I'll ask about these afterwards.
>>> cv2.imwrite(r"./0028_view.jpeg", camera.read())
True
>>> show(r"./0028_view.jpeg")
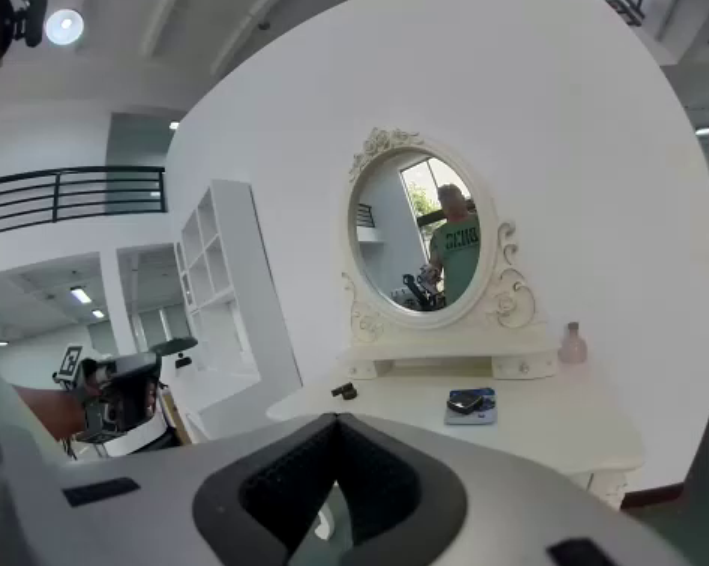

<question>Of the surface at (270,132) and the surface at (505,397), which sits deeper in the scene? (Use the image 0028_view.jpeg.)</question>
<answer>surface at (270,132)</answer>
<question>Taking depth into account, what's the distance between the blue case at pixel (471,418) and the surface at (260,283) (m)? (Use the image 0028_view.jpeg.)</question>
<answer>1.197</answer>
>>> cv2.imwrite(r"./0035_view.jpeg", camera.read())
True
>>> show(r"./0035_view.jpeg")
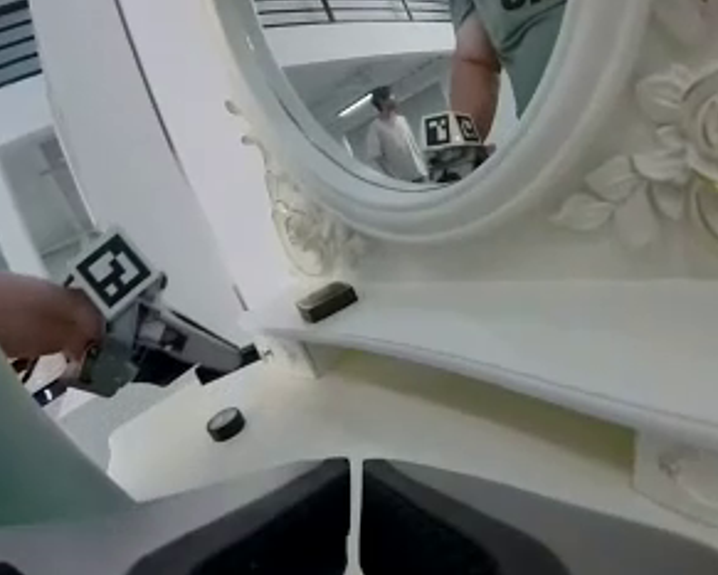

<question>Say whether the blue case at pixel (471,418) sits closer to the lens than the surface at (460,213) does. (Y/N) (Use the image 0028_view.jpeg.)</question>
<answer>Y.</answer>
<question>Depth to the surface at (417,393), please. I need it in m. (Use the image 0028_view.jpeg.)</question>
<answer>0.619</answer>
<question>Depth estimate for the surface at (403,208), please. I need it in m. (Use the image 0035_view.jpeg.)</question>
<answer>0.368</answer>
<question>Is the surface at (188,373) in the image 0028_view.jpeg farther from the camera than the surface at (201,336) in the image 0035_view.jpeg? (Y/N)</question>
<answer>Y.</answer>
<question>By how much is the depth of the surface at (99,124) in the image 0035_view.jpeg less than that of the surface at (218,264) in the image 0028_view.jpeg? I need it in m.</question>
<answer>0.482</answer>
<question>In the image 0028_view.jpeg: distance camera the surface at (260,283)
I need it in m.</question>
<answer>1.250</answer>
